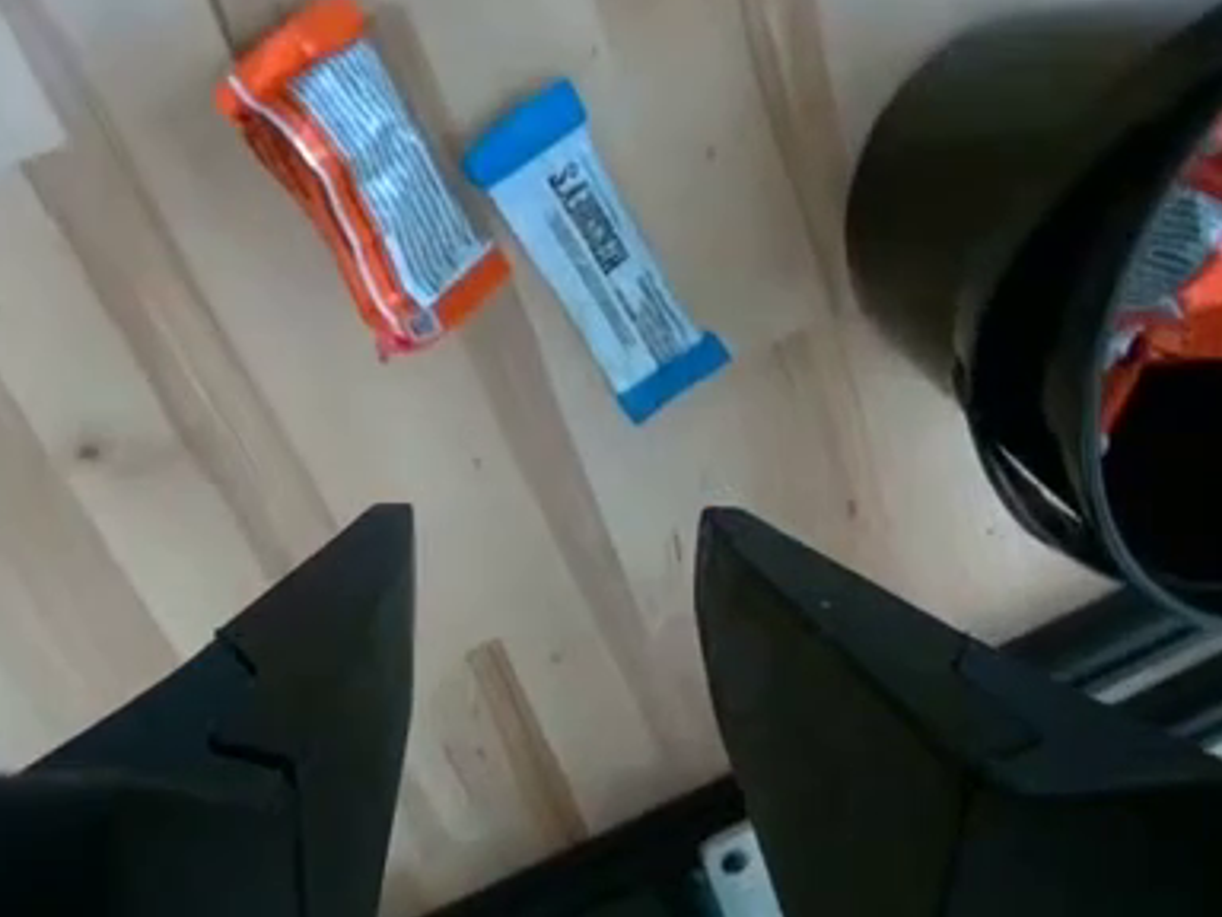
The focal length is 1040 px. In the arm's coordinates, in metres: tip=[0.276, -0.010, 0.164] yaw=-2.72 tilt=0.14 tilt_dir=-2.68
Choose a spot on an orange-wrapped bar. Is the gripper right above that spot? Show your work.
Orange-wrapped bar: at (367, 167)
Where the gripper would land: (435, 239)
Gap right in the image ≈ -0.016 m
Gap up in the image ≈ 0.018 m
Image right, in the arm's axes = (cos(yaw), sin(yaw)) = (cos(-2.72), sin(-2.72)) = (-0.912, -0.409)
Image up, in the arm's axes = (-sin(yaw), cos(yaw)) = (0.409, -0.912)
Move = gap right × image right + gap up × image up = -0.016 × (-0.912, -0.409) + 0.018 × (0.409, -0.912) = (0.022, -0.010) m
Goal = tip + move = (0.276, -0.010) + (0.022, -0.010) = (0.298, -0.020) m
Length of the move = √(0.022² + (-0.010)²) = 0.024 m
Lined up (within 0.02 m)? 0.024 ≥ 0.02, so no
